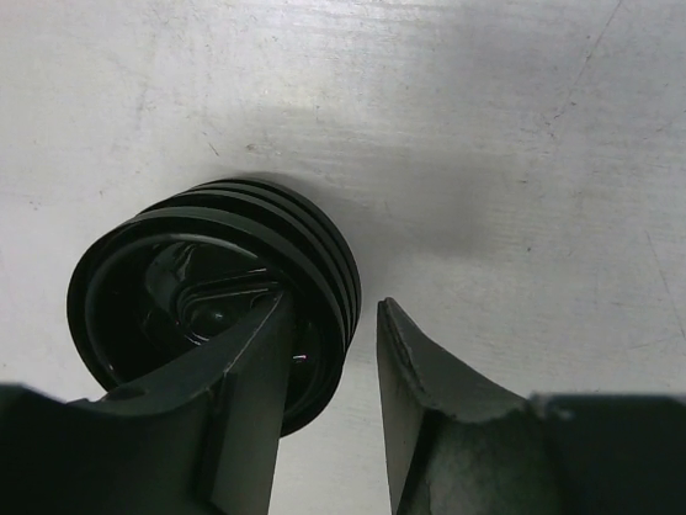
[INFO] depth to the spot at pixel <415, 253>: 7.6 inches
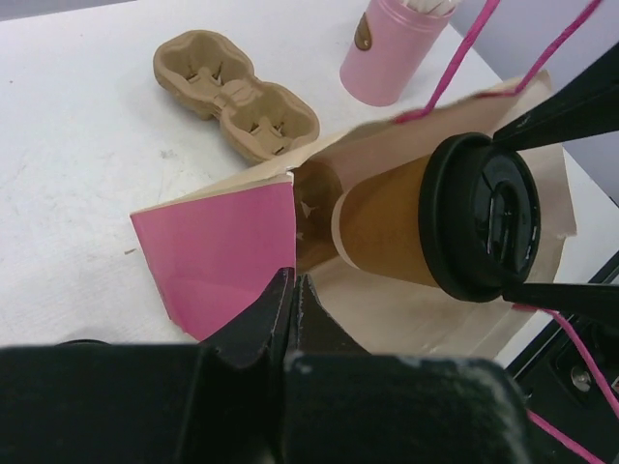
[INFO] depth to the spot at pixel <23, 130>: 16.6 inches
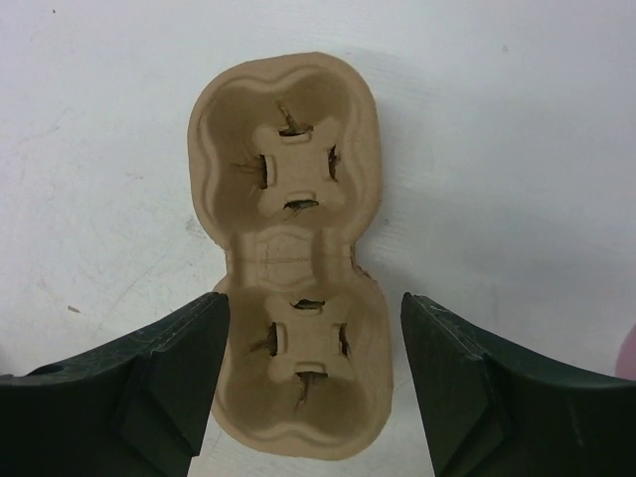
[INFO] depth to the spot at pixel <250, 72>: 8.2 inches
